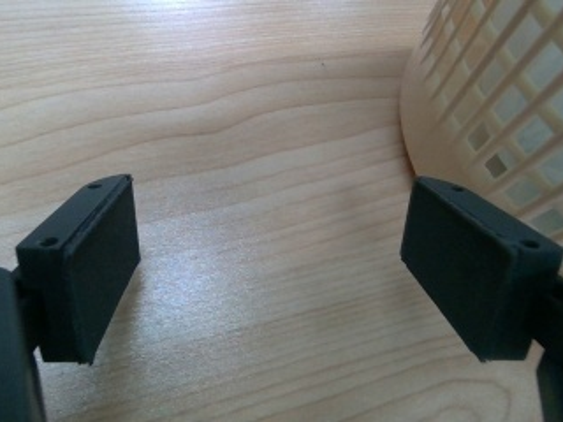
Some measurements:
What depth would a depth sensor at the camera report for the lattice wall, in cm?
12.6 cm

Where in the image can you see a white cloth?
I'd need a view that shows the white cloth, and this one doesn't.

